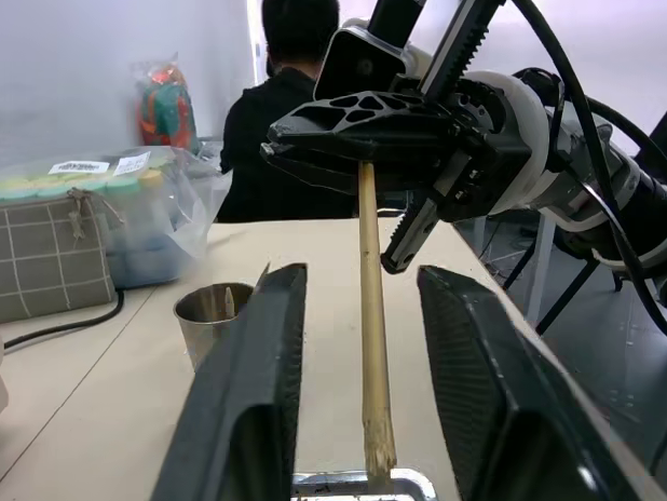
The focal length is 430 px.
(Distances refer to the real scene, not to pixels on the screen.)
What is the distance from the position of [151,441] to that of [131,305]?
22.2 centimetres

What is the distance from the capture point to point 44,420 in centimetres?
31.9

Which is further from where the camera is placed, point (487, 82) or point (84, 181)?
point (84, 181)

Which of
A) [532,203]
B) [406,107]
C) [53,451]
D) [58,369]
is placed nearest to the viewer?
[406,107]

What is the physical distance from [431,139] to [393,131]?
20 millimetres

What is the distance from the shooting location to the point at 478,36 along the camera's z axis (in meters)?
0.17

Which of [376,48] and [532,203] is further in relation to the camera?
[532,203]

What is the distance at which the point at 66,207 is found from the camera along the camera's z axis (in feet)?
1.50

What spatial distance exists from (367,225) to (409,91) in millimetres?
97

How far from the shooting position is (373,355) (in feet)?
0.33

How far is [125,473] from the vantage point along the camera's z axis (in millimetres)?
276

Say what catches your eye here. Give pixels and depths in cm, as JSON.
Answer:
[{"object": "cup", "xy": [212, 317], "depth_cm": 33.4}]

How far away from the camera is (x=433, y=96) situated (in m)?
0.18

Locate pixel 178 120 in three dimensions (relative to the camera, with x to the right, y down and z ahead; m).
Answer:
(-0.485, -0.405, 1.332)

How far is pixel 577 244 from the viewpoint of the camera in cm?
27.8

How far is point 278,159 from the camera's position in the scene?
0.15m

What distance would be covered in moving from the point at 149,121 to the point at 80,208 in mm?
941

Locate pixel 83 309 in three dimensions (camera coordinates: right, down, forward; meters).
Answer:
(-0.278, 0.066, 0.472)
